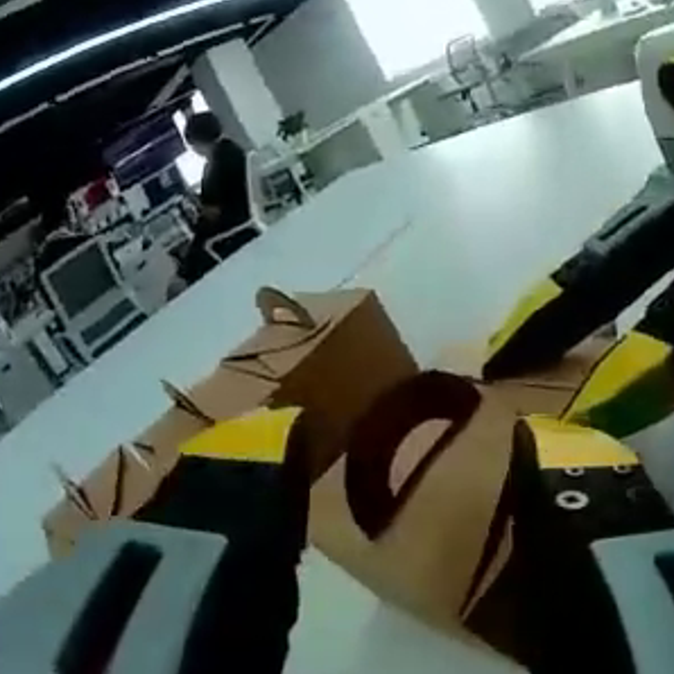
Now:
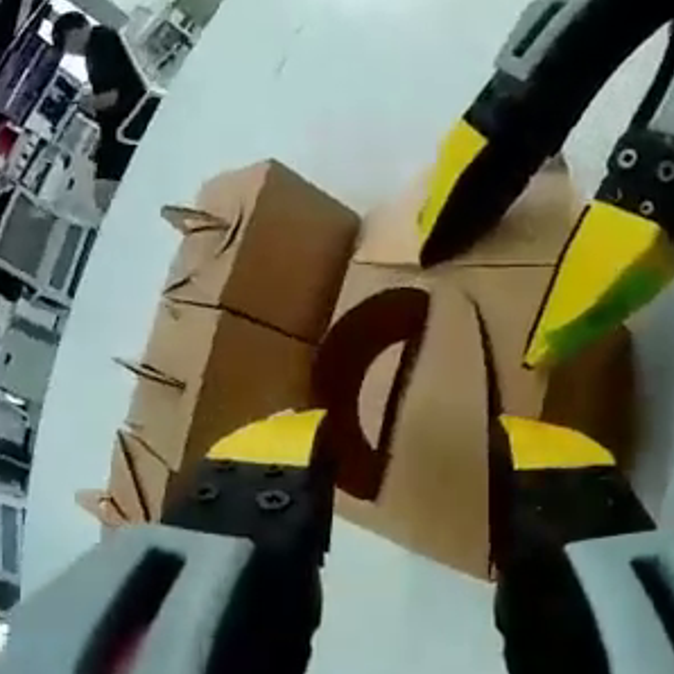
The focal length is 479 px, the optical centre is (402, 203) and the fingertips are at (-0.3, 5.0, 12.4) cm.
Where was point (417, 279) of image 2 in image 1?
[473, 383]
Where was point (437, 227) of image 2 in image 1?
[505, 347]
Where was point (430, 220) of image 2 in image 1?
[501, 341]
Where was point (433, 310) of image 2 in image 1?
[480, 408]
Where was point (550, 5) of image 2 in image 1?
[636, 209]
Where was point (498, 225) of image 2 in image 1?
[554, 363]
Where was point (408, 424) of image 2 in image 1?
[429, 483]
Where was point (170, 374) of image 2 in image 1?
[206, 412]
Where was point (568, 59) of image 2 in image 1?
[638, 249]
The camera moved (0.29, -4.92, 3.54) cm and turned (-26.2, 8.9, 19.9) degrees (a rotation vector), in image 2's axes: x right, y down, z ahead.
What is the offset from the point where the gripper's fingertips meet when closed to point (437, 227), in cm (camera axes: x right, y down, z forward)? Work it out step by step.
In image 1: (505, 347)
Lens distortion: small
With the camera's turn undone = (505, 347) rotated by (26.2, -8.9, -19.9) degrees = (432, 97)
Shift in y = 97 - 227 = -130 px
Pixels from centre = 97 - 203 = -106 px
Depth = (focal length * move down - pixels from centre * move ahead) / shift = (479 * (-4.92) - (-106) * 3.54) / (-130) = (-2356.68 - (-375.24)) / (-130) = -1981.44 / (-130) = 15.2 cm
Right of the camera = (x - centre x) * depth / focal length = (437 - 402) * 15.2 / 479 = 1.1 cm
Down from the camera = (y - centre y) * depth / focal length = (227 - 203) * 15.2 / 479 = 0.8 cm
From the fingertips = (right, down, depth) - fingertips = (1.1, 0.8, 15.2) - (-0.3, 5.0, 12.4) = (1.4, -4.2, 2.8) cm
If I closed now, would that point be between the fingertips? no
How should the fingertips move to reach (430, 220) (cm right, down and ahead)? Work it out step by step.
In image 1: (501, 341)
Lens distortion: small
With the camera's turn undone = (501, 341) rotated by (26.2, -8.9, -19.9) degrees = (427, 93)
Shift in y = 93 - 220 = -127 px
Pixels from centre = 93 - 203 = -110 px
Depth = (focal length * move down - pixels from centre * move ahead) / shift = (479 * (-4.92) - (-110) * 3.54) / (-127) = (-2356.68 - (-389.4)) / (-127) = -1967.28 / (-127) = 15.5 cm
Right of the camera = (x - centre x) * depth / focal length = (430 - 402) * 15.5 / 479 = 0.9 cm
Down from the camera = (y - centre y) * depth / focal length = (220 - 203) * 15.5 / 479 = 0.6 cm
From the fingertips = (right, down, depth) - fingertips = (0.9, 0.6, 15.5) - (-0.3, 5.0, 12.4) = (1.2, -4.4, 3.1) cm
If I closed now, would that point be between the fingertips? no
